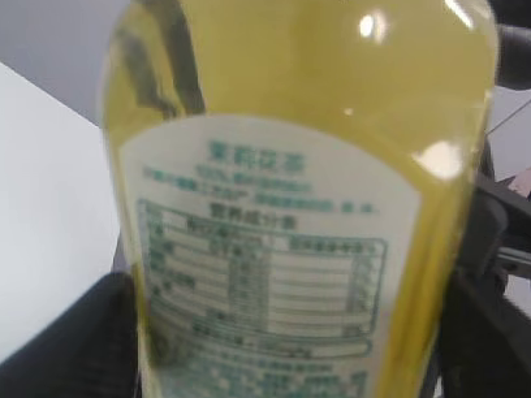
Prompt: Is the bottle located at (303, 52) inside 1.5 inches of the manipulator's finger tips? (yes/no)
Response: no

